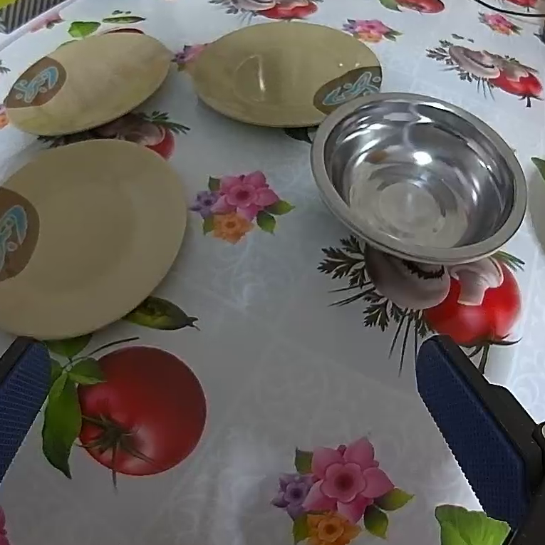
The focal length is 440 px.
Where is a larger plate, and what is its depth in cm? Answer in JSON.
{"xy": [83, 231], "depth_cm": 26.5}
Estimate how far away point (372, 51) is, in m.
0.333
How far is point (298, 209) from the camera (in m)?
0.263
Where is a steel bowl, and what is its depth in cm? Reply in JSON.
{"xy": [419, 179], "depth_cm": 26.9}
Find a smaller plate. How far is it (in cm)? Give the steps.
Position in the image: (277, 73)
Edges: (191, 74), (382, 74)
Apparent size = 382 - 191 = 191 px
Physical size: about 14.9 cm
Distance from the camera = focal length * physical size / apparent size = 440 * 14.9 / 191 = 34.3 cm
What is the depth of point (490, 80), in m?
0.337
